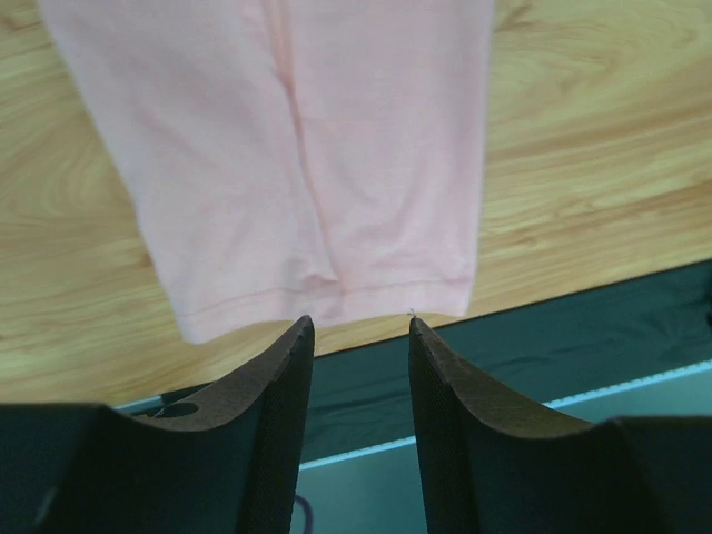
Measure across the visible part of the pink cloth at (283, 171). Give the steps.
True size ≈ 22.3 cm
Edge pixels: (119, 171), (482, 171)
Size in pixels = 482 − 119 = 363 px
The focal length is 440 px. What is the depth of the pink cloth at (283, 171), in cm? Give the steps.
Depth = focal length × true size / size in pixels = 440 × 22.3 / 363 = 27.0 cm
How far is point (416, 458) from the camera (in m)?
0.422
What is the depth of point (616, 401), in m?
0.414
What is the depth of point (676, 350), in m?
0.387
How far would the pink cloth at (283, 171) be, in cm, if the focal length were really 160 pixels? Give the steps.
Depth = focal length × true size / size in pixels = 160 × 22.3 / 363 = 9.8 cm
